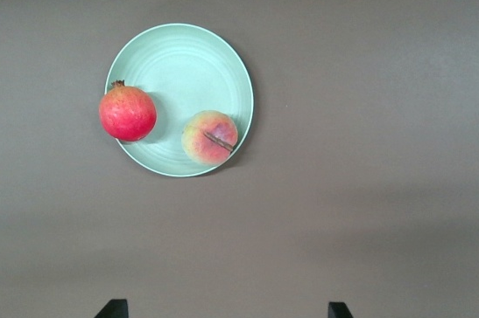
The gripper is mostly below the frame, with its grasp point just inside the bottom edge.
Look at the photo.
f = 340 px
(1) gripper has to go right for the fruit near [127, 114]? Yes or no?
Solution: No.
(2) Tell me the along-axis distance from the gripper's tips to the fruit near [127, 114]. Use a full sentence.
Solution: In the pointing direction, the distance still to close between the jaws and the fruit near [127, 114] is 0.325 metres.
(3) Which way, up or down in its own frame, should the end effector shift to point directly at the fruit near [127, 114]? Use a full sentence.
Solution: In the tool frame, the vertical direction toward the fruit near [127, 114] is up.
